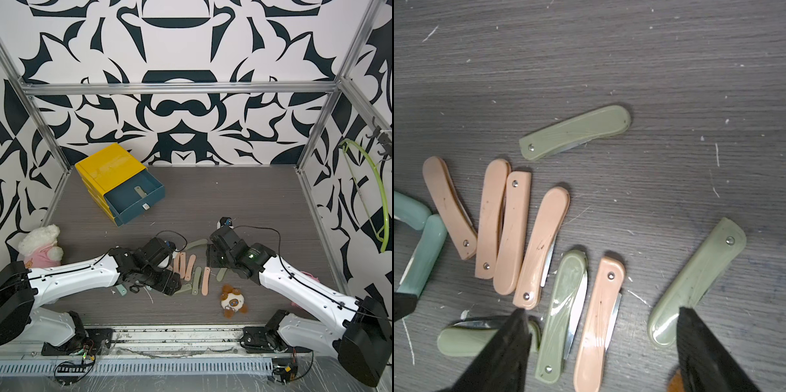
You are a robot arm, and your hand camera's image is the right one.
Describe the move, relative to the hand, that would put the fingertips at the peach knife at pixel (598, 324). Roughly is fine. 10 mm left; 102 mm down; 69 mm forward
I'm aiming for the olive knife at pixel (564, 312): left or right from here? left
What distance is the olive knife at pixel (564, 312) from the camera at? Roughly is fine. approx. 214 mm
